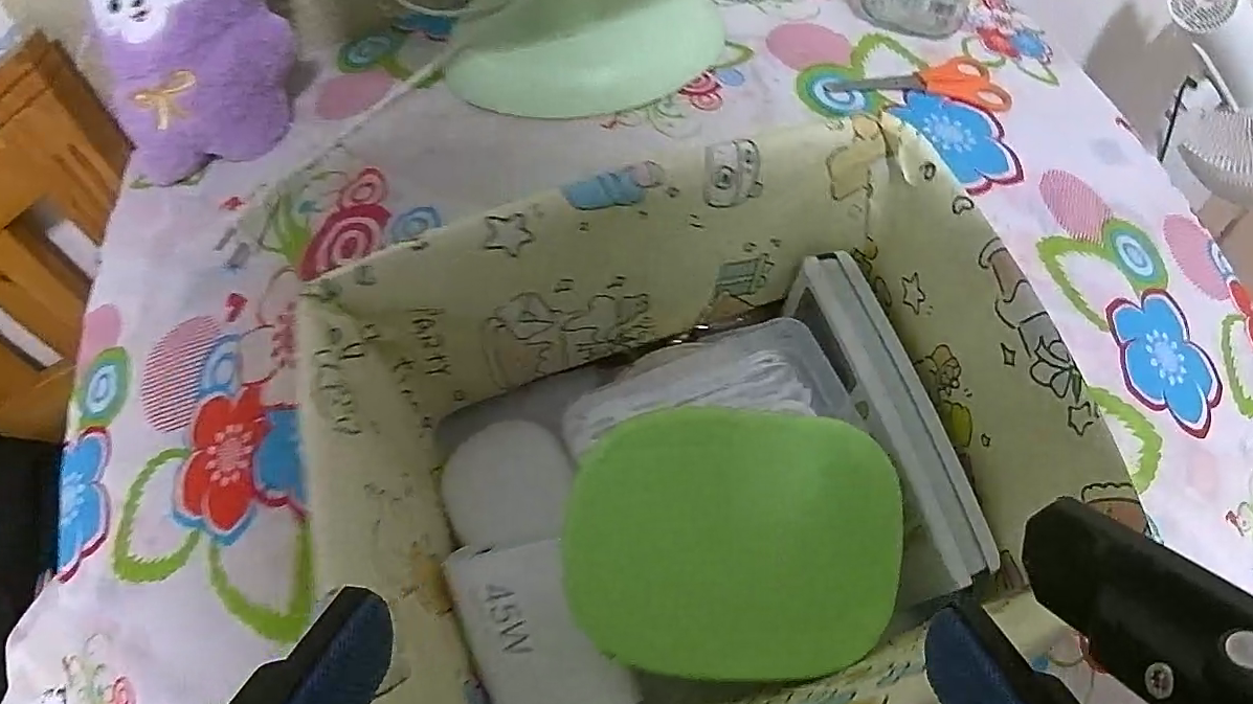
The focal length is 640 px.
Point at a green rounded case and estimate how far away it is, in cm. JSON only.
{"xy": [733, 544], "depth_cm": 16.8}
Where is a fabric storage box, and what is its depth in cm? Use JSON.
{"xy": [398, 350], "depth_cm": 19.7}
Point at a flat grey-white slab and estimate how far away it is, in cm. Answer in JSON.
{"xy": [900, 413], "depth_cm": 19.6}
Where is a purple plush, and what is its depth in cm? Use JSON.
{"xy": [178, 5], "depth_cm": 23.3}
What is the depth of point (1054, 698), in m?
0.07
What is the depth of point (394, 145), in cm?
32.7
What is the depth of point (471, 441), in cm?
22.3
